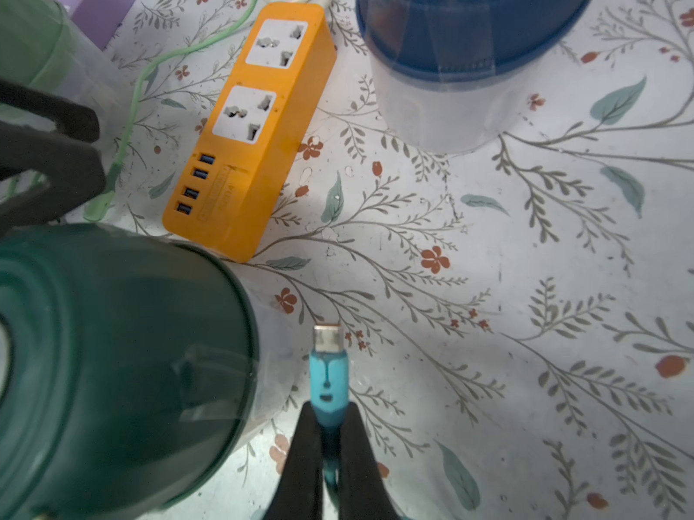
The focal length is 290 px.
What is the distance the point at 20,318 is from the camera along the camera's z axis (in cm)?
6.1

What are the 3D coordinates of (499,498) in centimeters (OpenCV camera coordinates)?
(6.6, 9.7, 13.2)

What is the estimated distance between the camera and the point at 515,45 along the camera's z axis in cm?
10.4

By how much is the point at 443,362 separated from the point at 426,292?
0.108ft

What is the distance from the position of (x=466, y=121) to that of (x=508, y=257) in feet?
0.22

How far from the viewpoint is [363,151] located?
0.607 ft

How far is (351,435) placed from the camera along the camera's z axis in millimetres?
78

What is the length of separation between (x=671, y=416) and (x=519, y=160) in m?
0.12

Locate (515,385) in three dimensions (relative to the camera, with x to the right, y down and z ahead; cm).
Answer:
(7.8, 5.4, 14.0)

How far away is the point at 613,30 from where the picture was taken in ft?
0.56

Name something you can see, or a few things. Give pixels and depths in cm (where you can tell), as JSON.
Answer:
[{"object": "teal cable plug", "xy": [326, 378]}, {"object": "dark green grinder", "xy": [74, 361], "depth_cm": 5.8}]

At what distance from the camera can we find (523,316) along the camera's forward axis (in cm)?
14.6

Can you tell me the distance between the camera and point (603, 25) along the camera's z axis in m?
0.17

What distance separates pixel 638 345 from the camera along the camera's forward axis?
136 mm

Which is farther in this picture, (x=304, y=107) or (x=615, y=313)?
(x=304, y=107)

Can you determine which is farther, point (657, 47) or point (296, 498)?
point (657, 47)

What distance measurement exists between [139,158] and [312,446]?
249mm

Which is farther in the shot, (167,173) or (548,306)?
(167,173)
